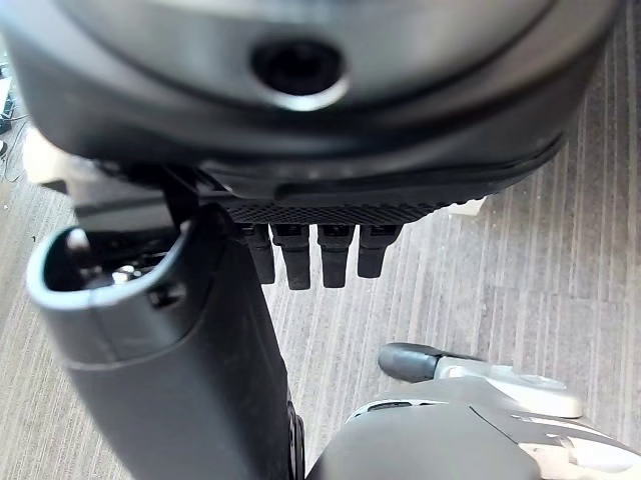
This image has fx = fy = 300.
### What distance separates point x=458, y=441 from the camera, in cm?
Looks like 13.9 centimetres.

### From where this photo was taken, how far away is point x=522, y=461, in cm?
Depth: 12.6 centimetres.

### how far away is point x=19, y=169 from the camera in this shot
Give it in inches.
I'd estimate 39.1 inches.

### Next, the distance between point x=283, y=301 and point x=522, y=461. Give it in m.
Around 0.594 metres.

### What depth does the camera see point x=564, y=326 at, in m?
Close to 0.528 metres.

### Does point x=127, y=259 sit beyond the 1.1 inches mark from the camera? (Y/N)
Y

